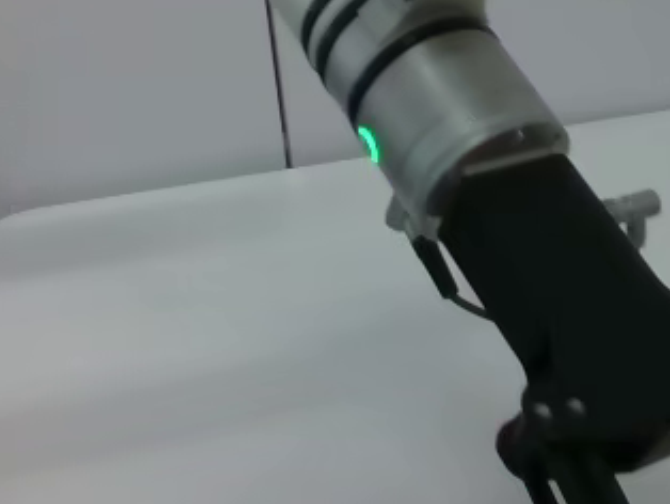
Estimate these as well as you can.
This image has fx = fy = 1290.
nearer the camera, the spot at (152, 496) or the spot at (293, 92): the spot at (152, 496)
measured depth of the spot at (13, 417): 62.1cm
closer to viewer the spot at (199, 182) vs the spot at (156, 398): the spot at (156, 398)
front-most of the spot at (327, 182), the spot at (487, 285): the spot at (487, 285)
